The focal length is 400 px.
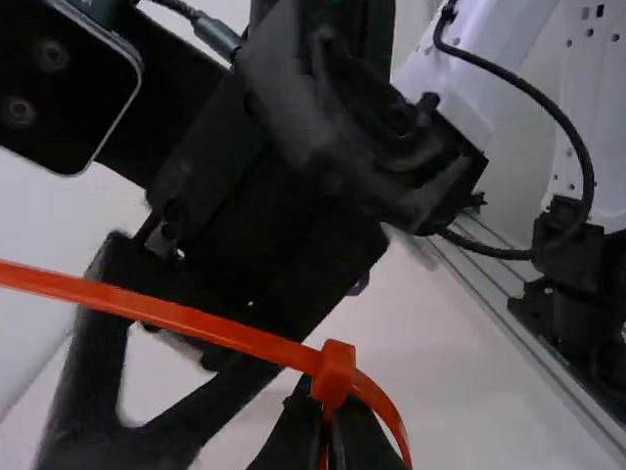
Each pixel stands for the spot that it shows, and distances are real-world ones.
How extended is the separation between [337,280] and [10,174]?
0.74 metres

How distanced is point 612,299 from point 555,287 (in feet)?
0.17

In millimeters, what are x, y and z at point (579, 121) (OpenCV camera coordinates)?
(219, -93, 320)

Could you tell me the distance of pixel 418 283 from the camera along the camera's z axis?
0.66 metres

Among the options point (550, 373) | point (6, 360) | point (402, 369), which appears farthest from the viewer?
point (6, 360)

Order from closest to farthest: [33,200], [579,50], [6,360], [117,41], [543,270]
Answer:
[117,41]
[579,50]
[543,270]
[6,360]
[33,200]

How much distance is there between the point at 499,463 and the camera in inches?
13.79

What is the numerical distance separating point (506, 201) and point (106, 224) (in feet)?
2.87

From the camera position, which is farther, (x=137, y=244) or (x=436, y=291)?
(x=436, y=291)

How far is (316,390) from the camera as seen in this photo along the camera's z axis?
2.89 inches

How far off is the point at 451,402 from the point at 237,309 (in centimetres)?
37.5

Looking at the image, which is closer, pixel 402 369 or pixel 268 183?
pixel 268 183

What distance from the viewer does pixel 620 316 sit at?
0.37 meters

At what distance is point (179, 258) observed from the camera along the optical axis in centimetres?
12.7

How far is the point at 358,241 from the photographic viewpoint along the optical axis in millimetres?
124

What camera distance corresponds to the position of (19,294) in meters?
0.62

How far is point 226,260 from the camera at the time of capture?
13.0cm

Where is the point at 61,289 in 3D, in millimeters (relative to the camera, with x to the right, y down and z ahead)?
(-44, 9, 70)

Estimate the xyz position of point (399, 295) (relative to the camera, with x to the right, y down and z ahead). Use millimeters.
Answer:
(138, 97, 634)

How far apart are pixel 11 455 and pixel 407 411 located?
1.505ft

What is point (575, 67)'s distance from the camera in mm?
313

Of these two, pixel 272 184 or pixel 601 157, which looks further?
pixel 601 157

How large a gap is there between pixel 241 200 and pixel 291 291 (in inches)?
1.29
